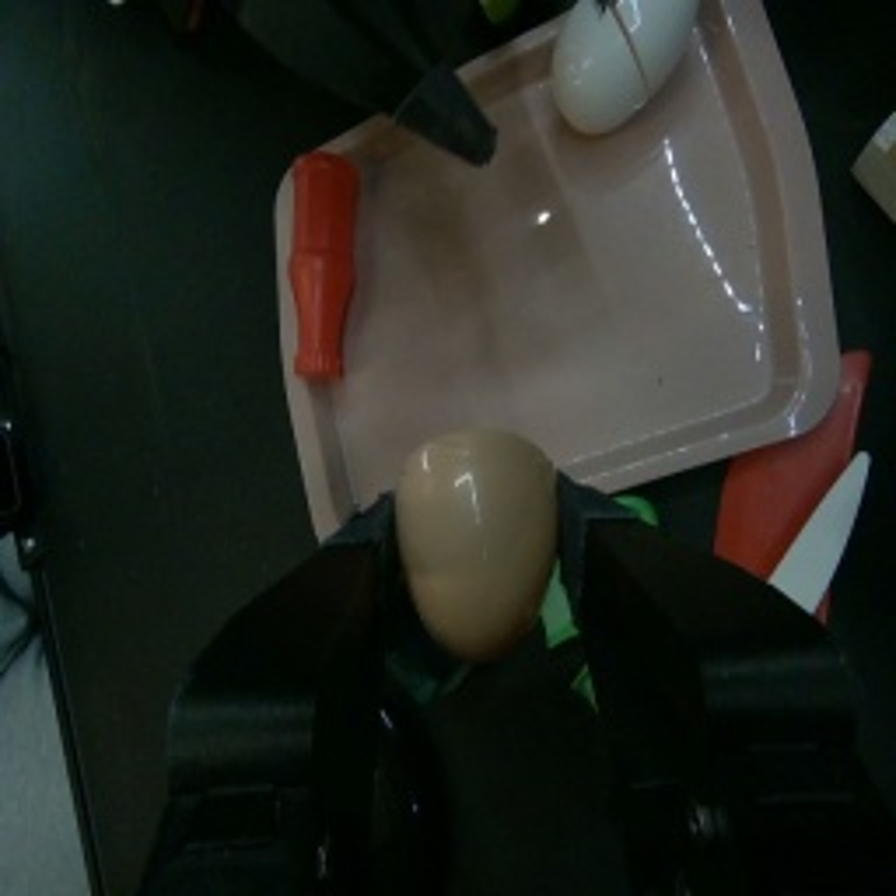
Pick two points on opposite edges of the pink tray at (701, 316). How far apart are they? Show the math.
Actual size ≈ 21.8 cm
Edge pixels: (282, 304), (822, 218)
Size in pixels = √((822 - 282)² + (304 - 218)²) = 547 px
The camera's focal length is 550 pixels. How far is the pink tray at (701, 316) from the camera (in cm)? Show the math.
Depth = focal length · actual size / size in pixels = 550 · 21.8 / 547 = 21.9 cm
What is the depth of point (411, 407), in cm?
24.2
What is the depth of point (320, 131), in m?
0.268
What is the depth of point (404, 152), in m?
0.251
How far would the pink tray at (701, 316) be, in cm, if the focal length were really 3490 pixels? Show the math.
Depth = focal length · actual size / size in pixels = 3490 · 21.8 / 547 = 139.1 cm
